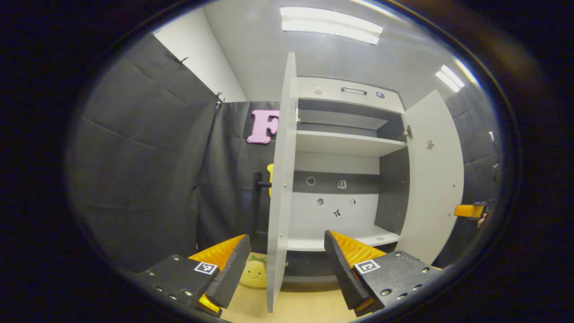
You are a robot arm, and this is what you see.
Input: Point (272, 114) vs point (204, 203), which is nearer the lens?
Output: point (204, 203)
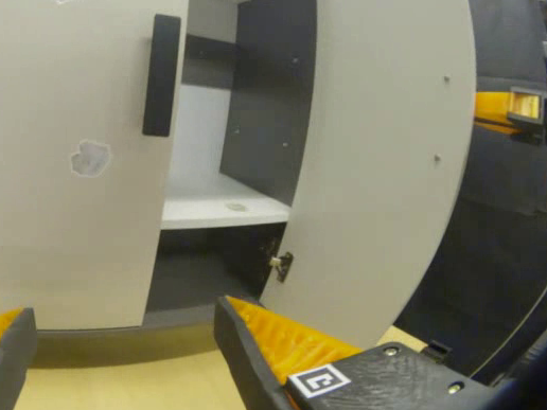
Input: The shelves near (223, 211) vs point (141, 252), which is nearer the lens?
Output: point (141, 252)
